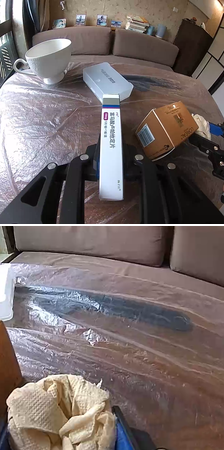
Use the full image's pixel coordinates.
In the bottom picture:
| sensor-to-brown sofa at (93,231) distance | 117.5 cm. |
| the spot at (219,396) vs the crumpled cream paper towel at (62,424) depth delta | 6.4 cm. |
| the brown sofa at (93,231) distance from the spot at (219,396) | 121.6 cm. |
| depth reading for the round table at (220,388) | 16.8 cm. |
